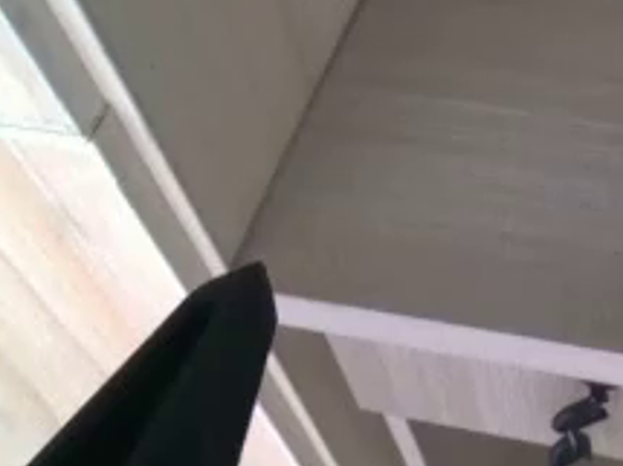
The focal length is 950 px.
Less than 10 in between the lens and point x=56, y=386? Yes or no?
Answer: no
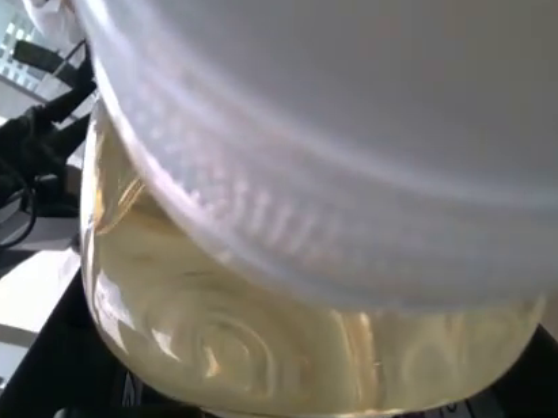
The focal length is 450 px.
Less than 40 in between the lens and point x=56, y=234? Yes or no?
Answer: yes
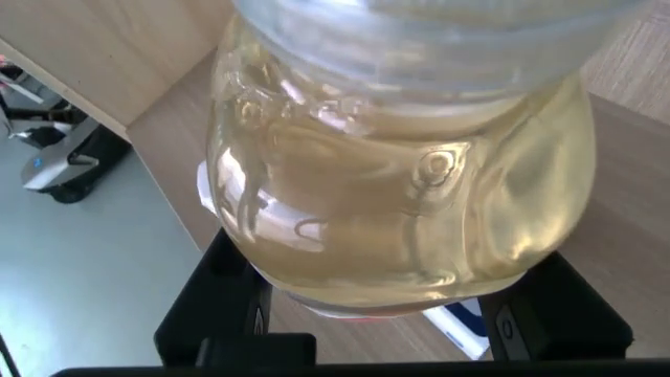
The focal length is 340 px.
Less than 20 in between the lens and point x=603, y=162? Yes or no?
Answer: yes
